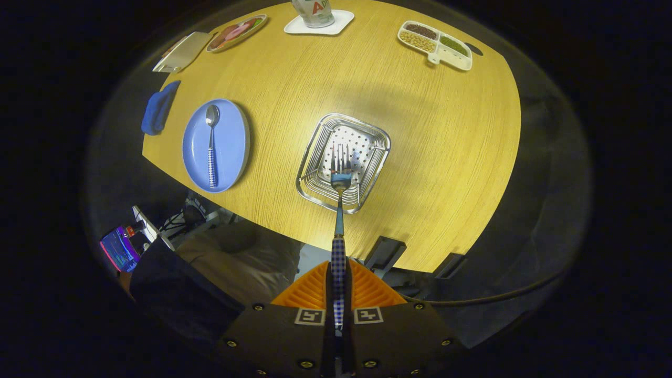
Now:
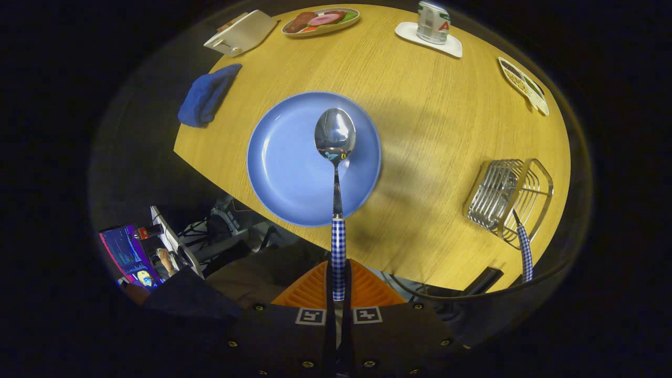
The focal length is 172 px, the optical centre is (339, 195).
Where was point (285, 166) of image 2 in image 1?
[202, 157]
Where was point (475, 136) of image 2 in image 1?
[330, 106]
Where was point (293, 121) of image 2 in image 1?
[204, 125]
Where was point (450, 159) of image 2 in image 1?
[302, 132]
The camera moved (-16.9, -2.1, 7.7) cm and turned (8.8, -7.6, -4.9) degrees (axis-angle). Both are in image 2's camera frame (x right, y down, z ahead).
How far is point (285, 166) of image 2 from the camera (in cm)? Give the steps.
Same point in image 1: (202, 157)
Lens distortion: too large to triangulate
Depth by eye ≈ 25.3 cm
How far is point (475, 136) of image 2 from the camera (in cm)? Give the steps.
Same point in image 1: (330, 106)
Lens distortion: too large to triangulate
Depth by eye ≈ 17.9 cm
